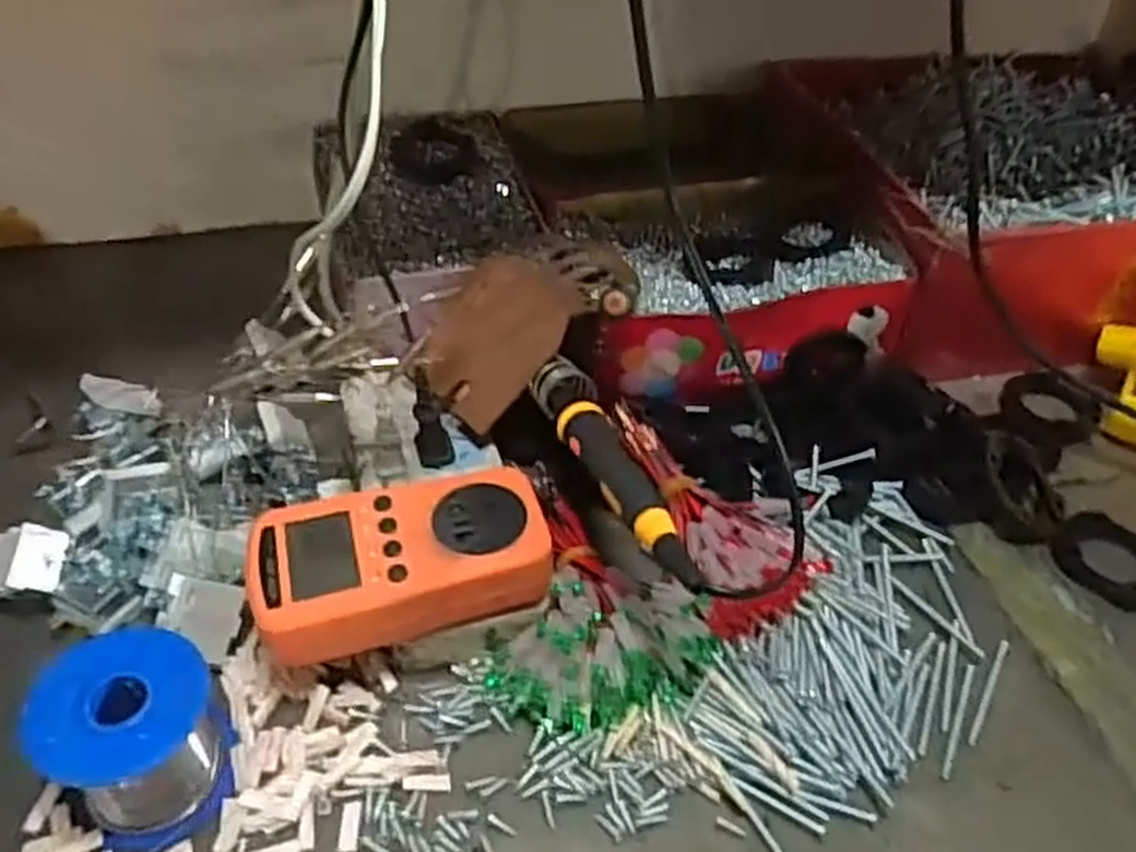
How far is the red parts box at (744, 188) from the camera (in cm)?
60.4
